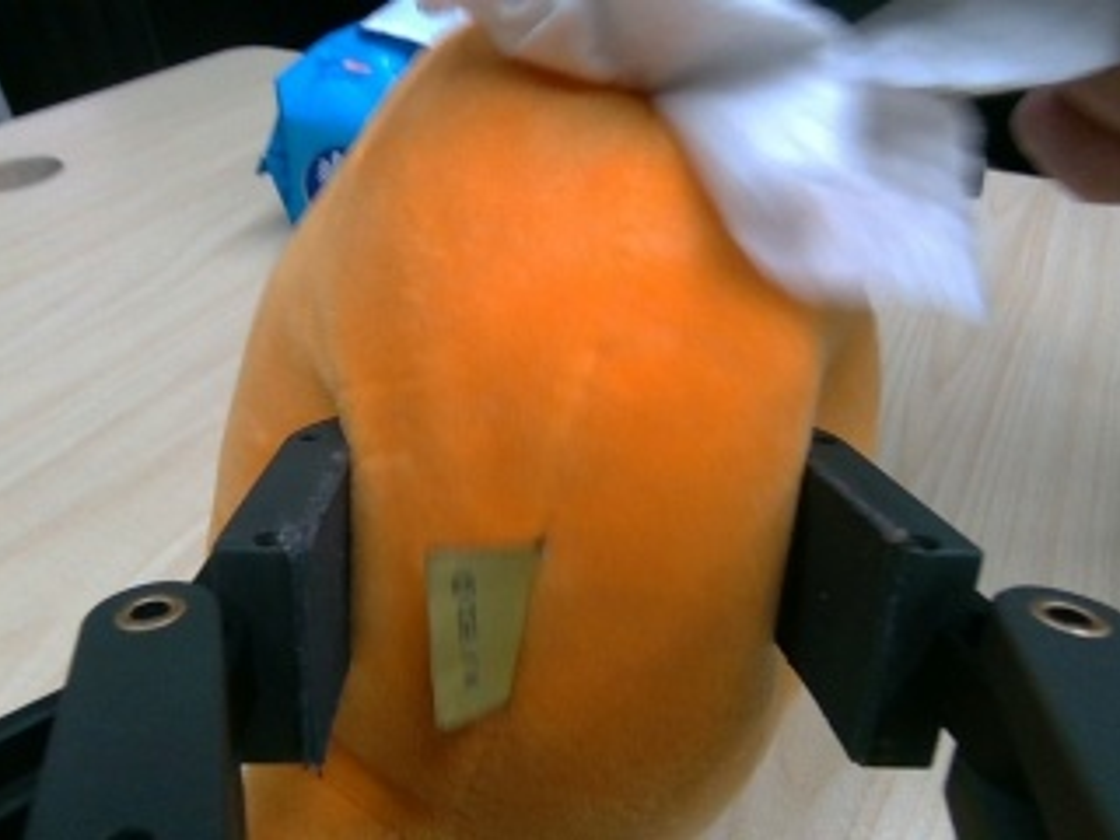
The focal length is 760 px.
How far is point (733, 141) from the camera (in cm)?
8.0
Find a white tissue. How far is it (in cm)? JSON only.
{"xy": [820, 124], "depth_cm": 9.5}
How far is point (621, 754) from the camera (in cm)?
8.0
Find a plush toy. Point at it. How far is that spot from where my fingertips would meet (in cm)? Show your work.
Where the fingertips would meet: pixel (554, 471), depth ≈ 11.4 cm
Plush toy: pixel (579, 379), depth ≈ 8.8 cm
Ahead = object depth − fingertip depth = 8.8 − 11.4 = -2.6 cm
Right of the fingertips ≈ 0.1 cm
Down from the fingertips ≈ -1.2 cm
Total distance = √(ahead² + right² + down²) = √((-2.6)² + 0.1² + (-1.2)²) = 2.9 cm
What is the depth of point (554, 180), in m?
0.10
